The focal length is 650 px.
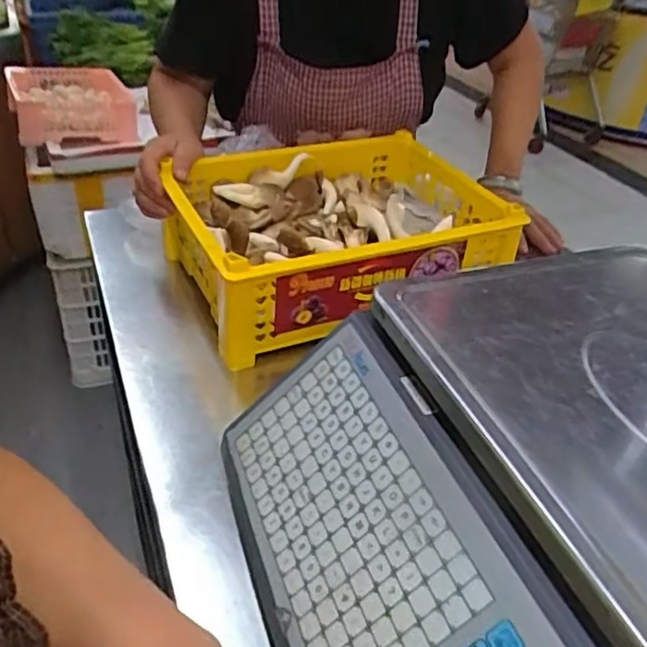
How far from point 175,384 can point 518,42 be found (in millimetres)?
767

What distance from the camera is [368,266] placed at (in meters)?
0.65

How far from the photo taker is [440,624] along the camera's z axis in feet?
1.09

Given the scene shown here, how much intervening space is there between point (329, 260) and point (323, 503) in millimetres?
272

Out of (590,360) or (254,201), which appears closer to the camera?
(590,360)

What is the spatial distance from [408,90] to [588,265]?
0.49m

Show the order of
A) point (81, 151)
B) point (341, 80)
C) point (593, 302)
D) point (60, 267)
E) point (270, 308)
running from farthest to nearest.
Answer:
point (60, 267), point (81, 151), point (341, 80), point (270, 308), point (593, 302)

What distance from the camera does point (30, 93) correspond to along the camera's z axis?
1.84 meters

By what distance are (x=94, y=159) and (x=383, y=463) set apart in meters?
1.41

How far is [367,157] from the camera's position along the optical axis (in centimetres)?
89.4

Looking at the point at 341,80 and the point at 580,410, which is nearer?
the point at 580,410

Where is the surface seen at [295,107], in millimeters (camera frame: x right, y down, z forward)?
(-40, -304, 909)

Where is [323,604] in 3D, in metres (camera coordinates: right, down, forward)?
(0.000, 0.165, 0.381)

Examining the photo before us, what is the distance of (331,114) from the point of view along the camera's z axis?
0.91m

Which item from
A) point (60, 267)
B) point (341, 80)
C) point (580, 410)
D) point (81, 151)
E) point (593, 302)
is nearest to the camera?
point (580, 410)

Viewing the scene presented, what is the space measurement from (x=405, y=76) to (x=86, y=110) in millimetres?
1150

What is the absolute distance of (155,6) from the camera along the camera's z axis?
257.7 centimetres

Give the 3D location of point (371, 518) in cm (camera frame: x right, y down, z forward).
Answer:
(2.9, 11.8, 39.0)

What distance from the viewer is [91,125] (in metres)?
1.68

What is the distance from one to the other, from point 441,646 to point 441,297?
0.23 meters

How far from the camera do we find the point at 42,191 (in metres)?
1.62

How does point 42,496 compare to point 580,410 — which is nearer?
point 42,496

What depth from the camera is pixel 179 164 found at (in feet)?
2.54
